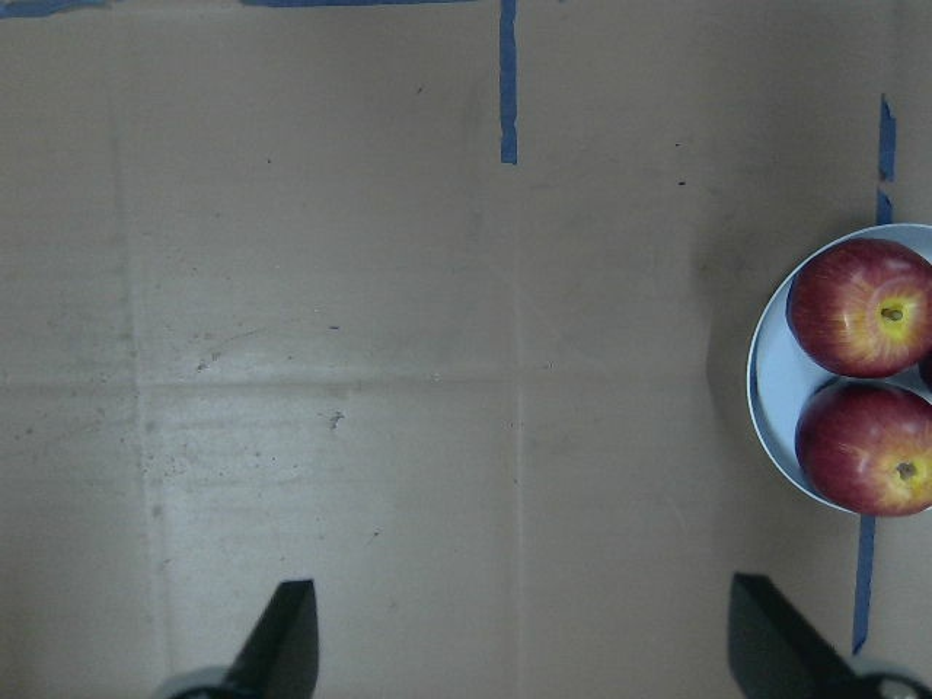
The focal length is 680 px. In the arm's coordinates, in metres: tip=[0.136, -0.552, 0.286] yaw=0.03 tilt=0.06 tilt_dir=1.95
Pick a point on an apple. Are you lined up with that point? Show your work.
Apple: pixel (859, 305)
Where the gripper would land: (498, 414)
Offset right in the picture ≈ 0.194 m
Offset up in the picture ≈ 0.065 m
Picture right, in the arm's axes = (cos(yaw), sin(yaw)) = (cos(0.03), sin(0.03)) = (1.000, 0.030)
Picture up, in the arm's axes = (-sin(yaw), cos(yaw)) = (-0.030, 1.000)
Move = offset right × picture right + offset up × picture up = 0.194 × (1.000, 0.030) + 0.065 × (-0.030, 1.000) = (0.192, 0.071) m
New position = tip + move = (0.136, -0.552) + (0.192, 0.071) = (0.328, -0.481) m
Length of the move = √(0.192² + 0.071²) = 0.205 m
Lined up (within 0.02 m)? 0.205 ≥ 0.02, so no
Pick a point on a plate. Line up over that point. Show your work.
Plate: pixel (784, 377)
Where the gripper would land: (498, 414)
Offset right in the picture ≈ 0.182 m
Offset up in the picture ≈ 0.021 m
Picture right, in the arm's axes = (cos(yaw), sin(yaw)) = (cos(0.03), sin(0.03)) = (1.000, 0.030)
Picture up, in the arm's axes = (-sin(yaw), cos(yaw)) = (-0.030, 1.000)
Move = offset right × picture right + offset up × picture up = 0.182 × (1.000, 0.030) + 0.021 × (-0.030, 1.000) = (0.181, 0.026) m
New position = tip + move = (0.136, -0.552) + (0.181, 0.026) = (0.317, -0.526) m
Length of the move = √(0.181² + 0.026²) = 0.183 m
Already lined up (within 0.02 m)? 0.183 ≥ 0.02, so no
